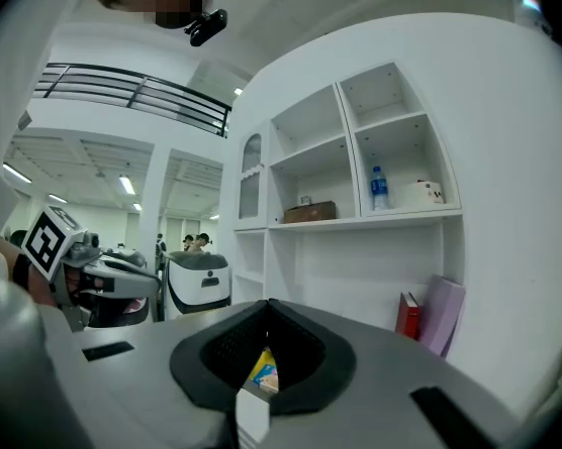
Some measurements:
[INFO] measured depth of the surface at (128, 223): 3.53 m
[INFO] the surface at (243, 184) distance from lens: 0.88 m
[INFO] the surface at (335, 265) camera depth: 0.74 m
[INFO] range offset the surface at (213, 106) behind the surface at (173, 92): 0.60 m
